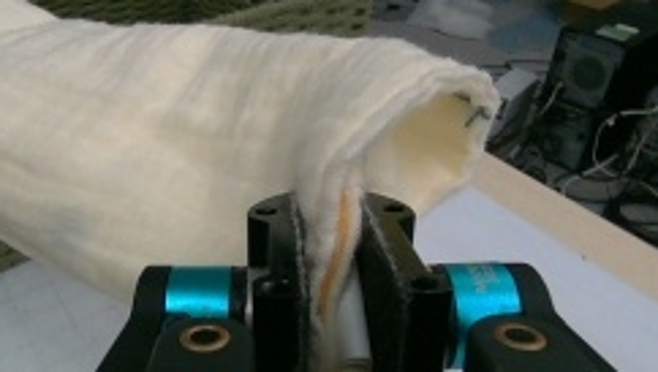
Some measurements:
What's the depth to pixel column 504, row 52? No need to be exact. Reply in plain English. From the viewpoint of this photo, pixel column 504, row 52 is 234 cm away.
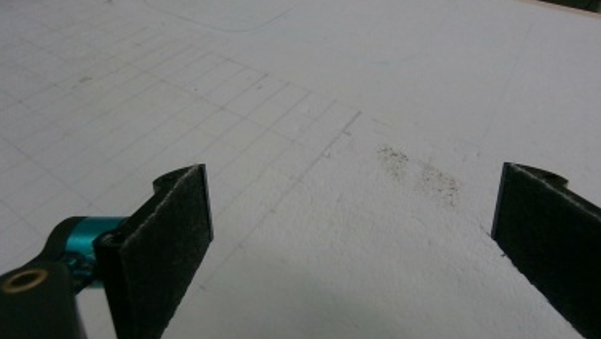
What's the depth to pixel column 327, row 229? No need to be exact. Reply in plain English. From the viewpoint of this photo, pixel column 327, row 229 is 17 cm away.
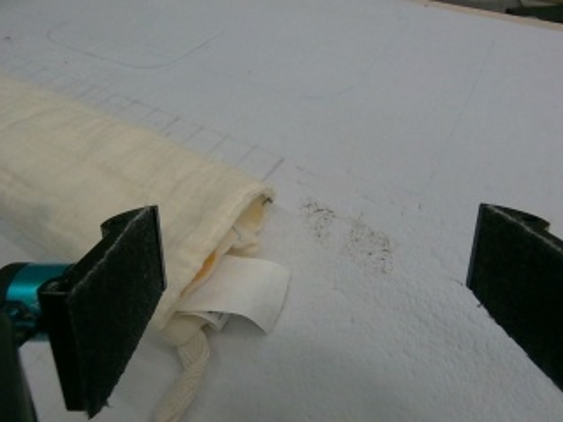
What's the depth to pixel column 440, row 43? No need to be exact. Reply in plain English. From the viewpoint of this photo, pixel column 440, row 43 is 31 cm away.
